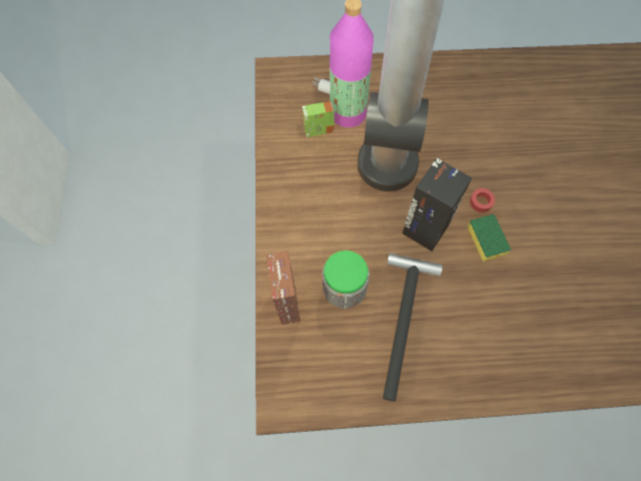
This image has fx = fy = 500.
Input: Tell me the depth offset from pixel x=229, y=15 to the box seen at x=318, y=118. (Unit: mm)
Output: About -1516 millimetres.
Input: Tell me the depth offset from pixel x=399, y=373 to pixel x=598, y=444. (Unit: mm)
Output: About 816 millimetres.
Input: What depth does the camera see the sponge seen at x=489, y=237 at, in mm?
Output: About 1026 millimetres.
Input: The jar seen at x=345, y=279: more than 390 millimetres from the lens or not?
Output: Yep.
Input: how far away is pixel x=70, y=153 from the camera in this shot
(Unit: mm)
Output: About 2295 millimetres.
